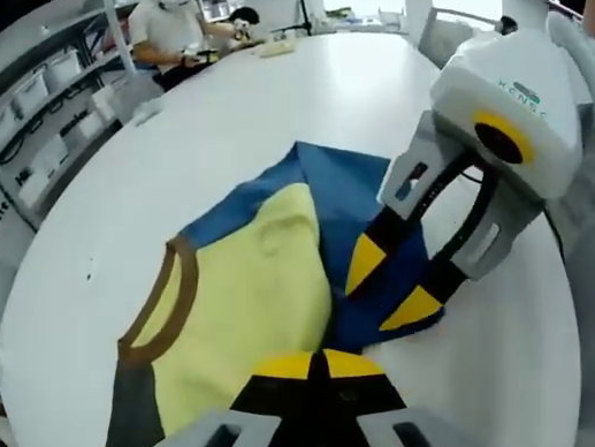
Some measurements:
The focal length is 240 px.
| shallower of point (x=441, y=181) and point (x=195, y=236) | point (x=441, y=181) |
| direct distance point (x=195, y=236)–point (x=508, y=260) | 31.3cm |
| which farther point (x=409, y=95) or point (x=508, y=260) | point (x=409, y=95) |
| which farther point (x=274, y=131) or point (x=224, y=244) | point (x=274, y=131) |
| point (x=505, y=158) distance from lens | 6.4cm |
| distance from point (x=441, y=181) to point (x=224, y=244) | 18.8cm |
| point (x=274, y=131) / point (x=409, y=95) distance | 28.6cm |
